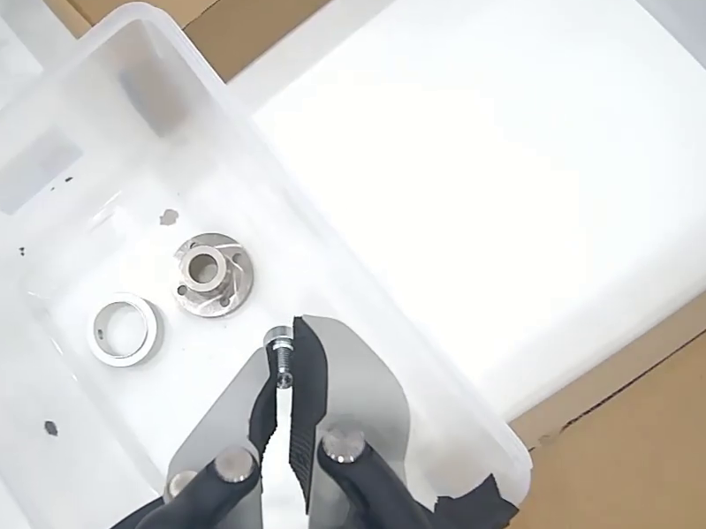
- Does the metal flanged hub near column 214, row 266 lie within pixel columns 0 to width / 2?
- yes
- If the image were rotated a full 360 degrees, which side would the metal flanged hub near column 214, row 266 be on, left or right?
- left
